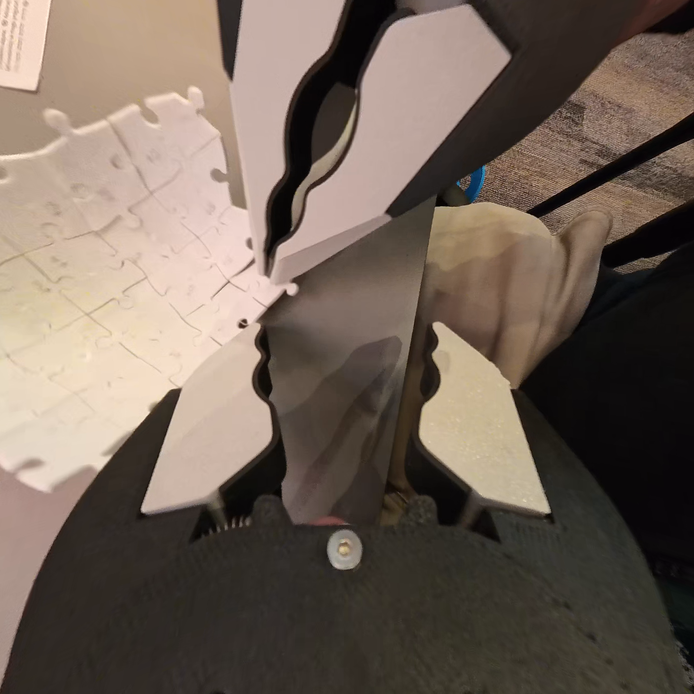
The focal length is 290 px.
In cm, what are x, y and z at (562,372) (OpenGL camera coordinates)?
(12.0, -1.4, -16.2)

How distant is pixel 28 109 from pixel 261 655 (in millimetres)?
222

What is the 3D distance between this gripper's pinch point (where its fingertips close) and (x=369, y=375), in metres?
0.030

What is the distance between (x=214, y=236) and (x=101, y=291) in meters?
0.047

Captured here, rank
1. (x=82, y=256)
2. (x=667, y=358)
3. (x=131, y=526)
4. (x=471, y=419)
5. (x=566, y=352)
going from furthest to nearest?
(x=566, y=352) → (x=667, y=358) → (x=82, y=256) → (x=471, y=419) → (x=131, y=526)

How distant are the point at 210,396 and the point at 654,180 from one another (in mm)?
1666

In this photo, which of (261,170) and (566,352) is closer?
(261,170)

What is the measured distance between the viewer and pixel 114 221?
10.3 centimetres

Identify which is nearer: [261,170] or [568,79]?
[568,79]

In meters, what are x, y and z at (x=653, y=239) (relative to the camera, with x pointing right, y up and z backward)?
(0.329, 0.115, -0.312)

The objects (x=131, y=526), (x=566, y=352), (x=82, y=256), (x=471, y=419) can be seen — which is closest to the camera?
(x=131, y=526)

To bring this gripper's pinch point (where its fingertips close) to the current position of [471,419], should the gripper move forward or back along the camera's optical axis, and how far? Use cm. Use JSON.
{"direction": "back", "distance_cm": 6.5}

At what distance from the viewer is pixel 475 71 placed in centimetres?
6.2

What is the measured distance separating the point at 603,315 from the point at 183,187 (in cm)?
22.4

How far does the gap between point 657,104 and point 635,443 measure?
5.756 ft

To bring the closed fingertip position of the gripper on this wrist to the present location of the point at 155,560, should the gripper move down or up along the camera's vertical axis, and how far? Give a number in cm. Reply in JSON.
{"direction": "down", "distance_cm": 4.8}

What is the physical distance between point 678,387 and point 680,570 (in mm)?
62

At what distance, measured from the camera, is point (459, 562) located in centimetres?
4.7

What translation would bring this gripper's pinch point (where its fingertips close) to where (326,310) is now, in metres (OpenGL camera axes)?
(-0.011, 0.009, -0.009)

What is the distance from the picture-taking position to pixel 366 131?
0.249 ft

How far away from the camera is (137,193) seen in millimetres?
103

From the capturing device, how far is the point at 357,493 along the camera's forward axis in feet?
0.488

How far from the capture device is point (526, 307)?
0.616 ft

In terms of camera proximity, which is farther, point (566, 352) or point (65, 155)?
point (566, 352)

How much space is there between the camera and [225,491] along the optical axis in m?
0.062

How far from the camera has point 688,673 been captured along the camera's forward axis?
7.7cm

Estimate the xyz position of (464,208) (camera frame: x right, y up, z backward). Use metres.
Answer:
(0.098, 0.116, -0.243)
